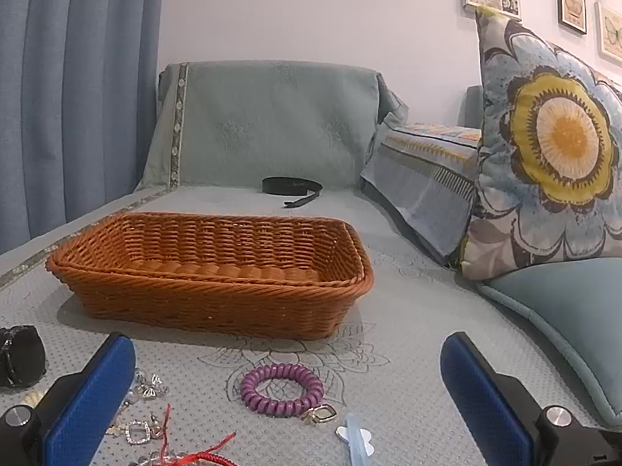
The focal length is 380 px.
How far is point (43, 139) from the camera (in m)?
0.70
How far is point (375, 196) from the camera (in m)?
1.07
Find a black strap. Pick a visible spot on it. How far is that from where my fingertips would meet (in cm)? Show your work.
Where the fingertips would meet: pixel (294, 338), depth ≈ 12.9 cm
Black strap: pixel (278, 185), depth ≈ 110.9 cm
Ahead = object depth − fingertip depth = 110.9 − 12.9 = 98.0 cm
Right of the fingertips ≈ -3.9 cm
Down from the fingertips ≈ -18.8 cm
Total distance = √(ahead² + right² + down²) = √(98.0² + (-3.9)² + (-18.8)²) = 99.9 cm
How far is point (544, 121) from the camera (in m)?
0.36
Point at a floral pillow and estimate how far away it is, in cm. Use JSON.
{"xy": [584, 171], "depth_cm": 35.4}
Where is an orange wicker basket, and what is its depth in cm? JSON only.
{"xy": [250, 266], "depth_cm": 43.0}
